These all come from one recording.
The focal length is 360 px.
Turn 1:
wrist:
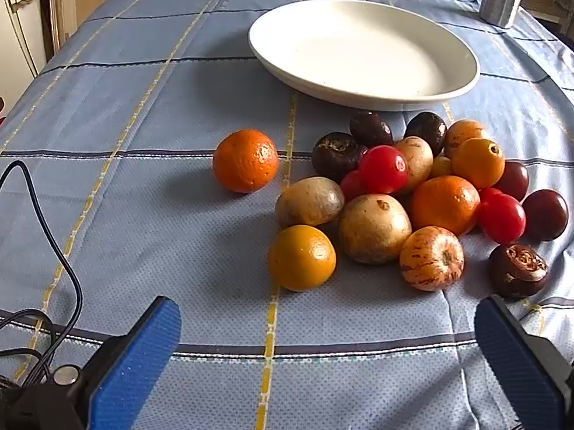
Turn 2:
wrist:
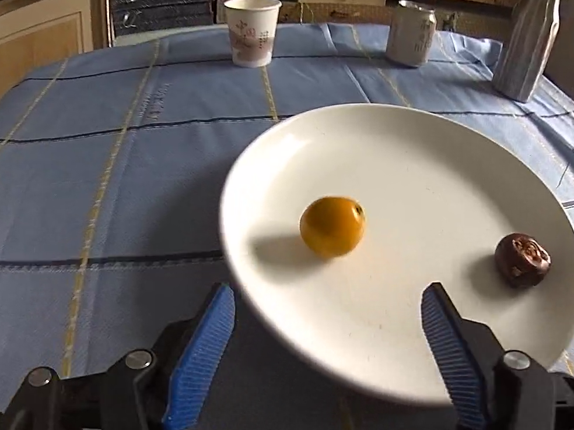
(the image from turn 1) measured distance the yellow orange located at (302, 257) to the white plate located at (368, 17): 0.388 m
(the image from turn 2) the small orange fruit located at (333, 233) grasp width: 0.039 m
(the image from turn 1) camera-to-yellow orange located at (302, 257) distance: 0.188 m
